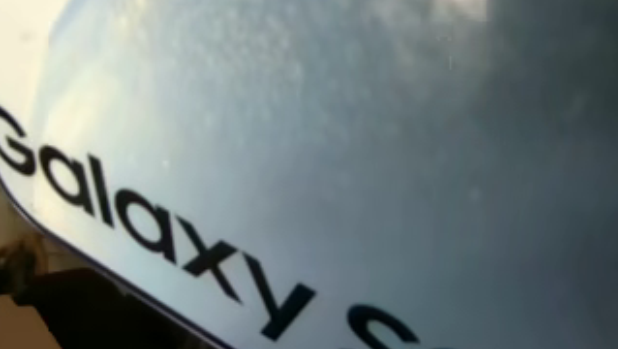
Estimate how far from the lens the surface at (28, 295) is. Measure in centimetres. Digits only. 33.1
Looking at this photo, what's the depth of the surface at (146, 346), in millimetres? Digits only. 354
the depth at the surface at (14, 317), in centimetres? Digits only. 31.3
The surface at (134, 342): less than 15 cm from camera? Nope
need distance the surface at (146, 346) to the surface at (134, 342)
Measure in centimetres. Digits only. 0.9
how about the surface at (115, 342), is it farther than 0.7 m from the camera Nope
